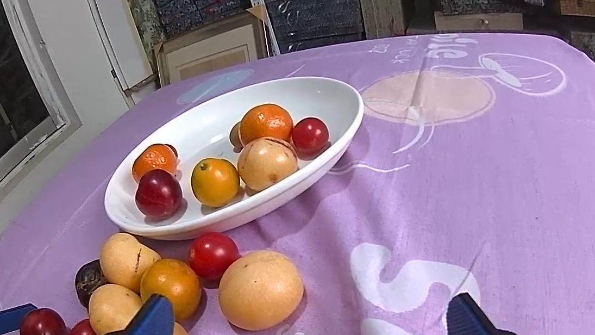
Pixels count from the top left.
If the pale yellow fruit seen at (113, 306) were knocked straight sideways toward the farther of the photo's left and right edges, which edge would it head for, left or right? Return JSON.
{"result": "right"}
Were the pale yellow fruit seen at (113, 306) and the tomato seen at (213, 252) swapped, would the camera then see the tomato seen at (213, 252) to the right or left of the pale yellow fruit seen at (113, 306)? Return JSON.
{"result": "left"}
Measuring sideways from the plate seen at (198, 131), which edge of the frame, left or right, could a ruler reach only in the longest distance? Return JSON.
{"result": "right"}
